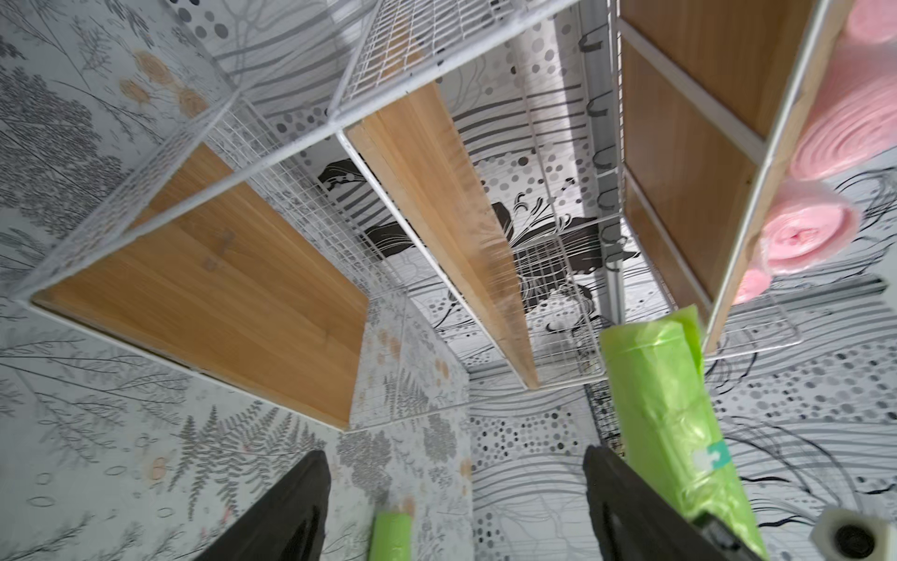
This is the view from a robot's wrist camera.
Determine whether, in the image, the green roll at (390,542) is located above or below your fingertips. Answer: Below.
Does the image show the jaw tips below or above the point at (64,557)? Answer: Above.
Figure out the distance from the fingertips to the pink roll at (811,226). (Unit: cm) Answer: Roughly 23.1 centimeters.
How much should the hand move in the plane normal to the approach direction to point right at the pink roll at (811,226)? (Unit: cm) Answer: 20.1 centimeters to the right and 3.4 centimeters up.
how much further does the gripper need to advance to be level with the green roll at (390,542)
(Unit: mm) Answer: Roughly 151 millimeters.
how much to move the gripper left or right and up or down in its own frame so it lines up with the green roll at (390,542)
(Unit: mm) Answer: 79 millimeters to the left and 358 millimeters down.
